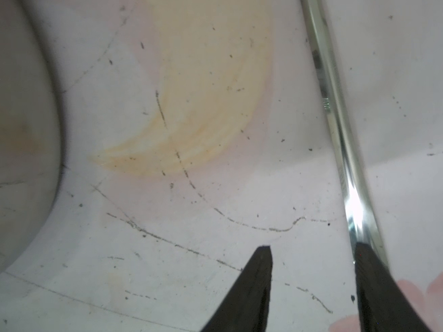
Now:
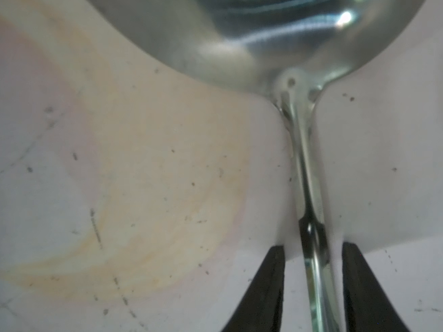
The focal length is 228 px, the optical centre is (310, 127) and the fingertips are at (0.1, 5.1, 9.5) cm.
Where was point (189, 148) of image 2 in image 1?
[225, 24]
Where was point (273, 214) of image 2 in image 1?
[296, 75]
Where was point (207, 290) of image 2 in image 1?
[249, 155]
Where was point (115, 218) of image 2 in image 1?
[174, 96]
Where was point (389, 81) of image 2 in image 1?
out of view
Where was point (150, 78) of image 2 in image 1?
out of view
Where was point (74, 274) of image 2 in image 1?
[146, 152]
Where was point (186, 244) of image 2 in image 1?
[230, 113]
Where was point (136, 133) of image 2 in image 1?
[185, 18]
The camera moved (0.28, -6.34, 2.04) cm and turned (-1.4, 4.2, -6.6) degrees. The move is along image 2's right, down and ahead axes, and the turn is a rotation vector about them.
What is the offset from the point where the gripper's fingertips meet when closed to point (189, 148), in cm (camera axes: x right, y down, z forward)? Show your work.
In image 1: (225, 24)
Lens distortion: small
Corrected for the turn = (225, 24) rotated by (1.4, -4.2, 6.6) degrees = (218, 4)
Parallax in y = 4 − 148 = -144 px
Pixels from centre = 4 − 127 = -123 px
Depth = (focal length × move down − pixels from centre × move ahead) / parallax = (228 × (-6.34) − (-123) × 2.04) / (-144) = (-1445.52 − (-250.92)) / (-144) = -1194.6 / (-144) = 8.3 cm
Right of the camera = (x − centre x) × depth / focal length = (189 − 310) × 8.3 / 228 = -4.4 cm
Down from the camera = (y − centre y) × depth / focal length = (148 − 127) × 8.3 / 228 = 0.8 cm
Offset = (right, down, depth) − fingertips = (-4.4, 0.8, 8.3) − (0.1, 5.1, 9.5) = (-4.5, -4.3, -1.2) cm
Between the fingers? no
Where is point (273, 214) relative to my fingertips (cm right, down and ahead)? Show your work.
In image 1: (296, 75)
Lens distortion: small
Corrected for the turn = (296, 75) rotated by (1.4, -4.2, 6.6) degrees = (286, 67)
Parallax in y = 67 − 214 = -147 px
Pixels from centre = 67 − 127 = -60 px
Depth = (focal length × move down − pixels from centre × move ahead) / parallax = (228 × (-6.34) − (-60) × 2.04) / (-147) = (-1445.52 − (-122.4)) / (-147) = -1323.12 / (-147) = 9.0 cm
Right of the camera ≈ -1.5 cm
Down from the camera ≈ 3.2 cm
Offset = (right, down, depth) − fingertips = (-1.5, 3.2, 9.0) − (0.1, 5.1, 9.5) = (-1.6, -1.9, -0.5) cm
Between the fingers? no
